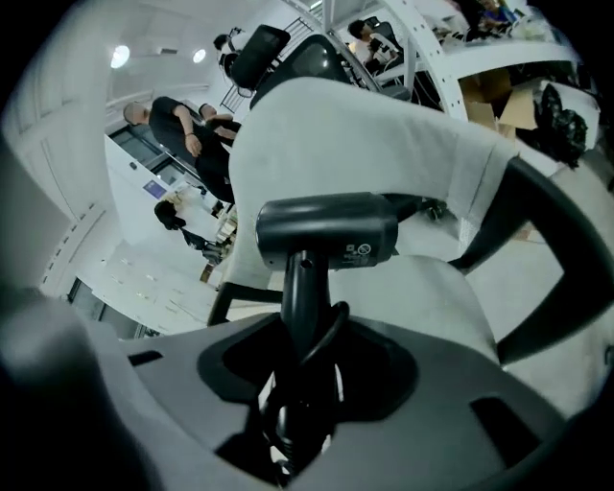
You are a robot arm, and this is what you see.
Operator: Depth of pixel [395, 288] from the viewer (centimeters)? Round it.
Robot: Around 23 cm
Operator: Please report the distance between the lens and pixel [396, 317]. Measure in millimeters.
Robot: Around 205 mm
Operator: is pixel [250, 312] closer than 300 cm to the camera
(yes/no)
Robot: Yes
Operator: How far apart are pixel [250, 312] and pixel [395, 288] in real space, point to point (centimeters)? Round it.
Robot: Around 146 cm
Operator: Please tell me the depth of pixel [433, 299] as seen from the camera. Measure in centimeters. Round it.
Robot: Around 18 cm
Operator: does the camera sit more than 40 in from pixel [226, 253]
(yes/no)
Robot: Yes
